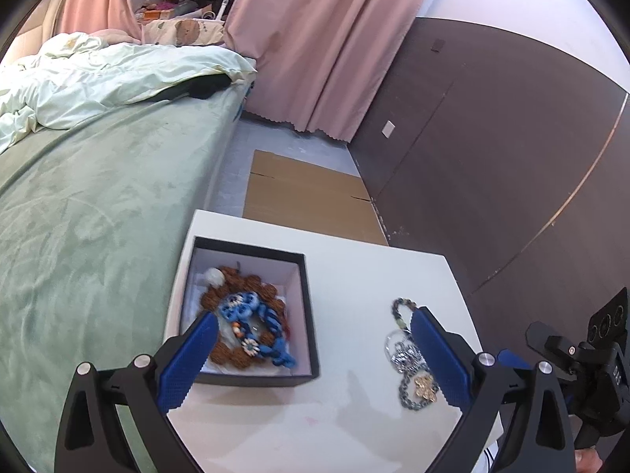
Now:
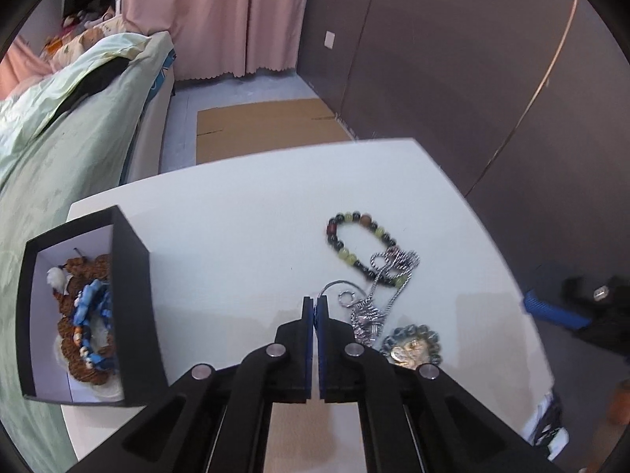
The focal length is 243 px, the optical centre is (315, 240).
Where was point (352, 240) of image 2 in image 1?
[405, 315]
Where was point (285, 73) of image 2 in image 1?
[337, 143]
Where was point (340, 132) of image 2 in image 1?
[372, 217]
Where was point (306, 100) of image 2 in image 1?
[350, 176]
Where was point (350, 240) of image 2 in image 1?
[404, 315]
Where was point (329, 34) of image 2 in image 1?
[389, 124]
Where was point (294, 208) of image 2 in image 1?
[376, 287]
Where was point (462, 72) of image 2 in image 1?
[490, 200]
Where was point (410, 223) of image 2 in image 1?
[433, 313]
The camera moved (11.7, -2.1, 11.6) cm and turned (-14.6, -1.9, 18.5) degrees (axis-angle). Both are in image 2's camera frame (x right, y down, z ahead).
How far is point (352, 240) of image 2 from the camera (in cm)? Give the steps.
In image 1: (405, 315)
Lens distortion: too large to triangulate
Depth ≈ 19.9 cm
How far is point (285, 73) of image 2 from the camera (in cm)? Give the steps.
In image 1: (337, 143)
Lens distortion: too large to triangulate
Depth ≈ 142.1 cm
